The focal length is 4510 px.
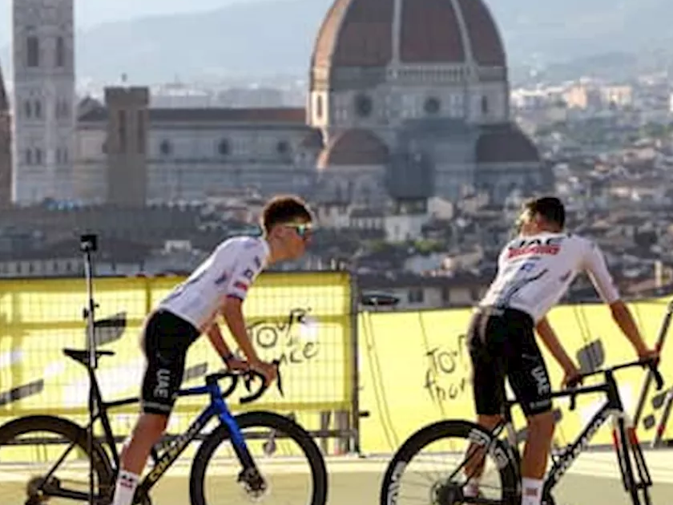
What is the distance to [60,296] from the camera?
12.1 m

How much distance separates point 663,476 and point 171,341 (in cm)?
266

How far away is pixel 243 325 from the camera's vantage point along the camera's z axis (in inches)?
355

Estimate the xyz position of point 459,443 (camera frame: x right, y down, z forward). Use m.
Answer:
(0.25, 0.38, 9.05)

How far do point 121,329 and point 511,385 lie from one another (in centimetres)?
349

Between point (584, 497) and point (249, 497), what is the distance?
184cm

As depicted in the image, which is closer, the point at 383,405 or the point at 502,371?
the point at 502,371

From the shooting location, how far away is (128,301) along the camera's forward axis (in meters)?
12.1

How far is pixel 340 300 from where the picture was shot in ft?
39.6

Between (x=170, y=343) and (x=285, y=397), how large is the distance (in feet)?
10.5

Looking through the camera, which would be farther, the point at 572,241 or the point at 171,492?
the point at 171,492

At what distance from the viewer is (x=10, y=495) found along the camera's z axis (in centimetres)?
937

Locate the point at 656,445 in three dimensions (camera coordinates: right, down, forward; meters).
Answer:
(0.90, 0.54, 12.64)

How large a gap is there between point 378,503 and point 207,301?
1845 millimetres

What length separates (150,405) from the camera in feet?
29.4

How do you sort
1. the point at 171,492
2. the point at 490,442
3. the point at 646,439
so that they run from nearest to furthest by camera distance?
the point at 490,442 < the point at 171,492 < the point at 646,439

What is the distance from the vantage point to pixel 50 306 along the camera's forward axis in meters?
12.1

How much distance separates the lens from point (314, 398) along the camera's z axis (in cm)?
1212

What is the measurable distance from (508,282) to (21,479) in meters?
1.33

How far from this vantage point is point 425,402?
17.9 meters

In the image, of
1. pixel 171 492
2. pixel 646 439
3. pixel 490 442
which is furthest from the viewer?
pixel 646 439

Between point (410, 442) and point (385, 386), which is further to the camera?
point (385, 386)

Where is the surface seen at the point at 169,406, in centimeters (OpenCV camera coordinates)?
(-33, 30, 894)
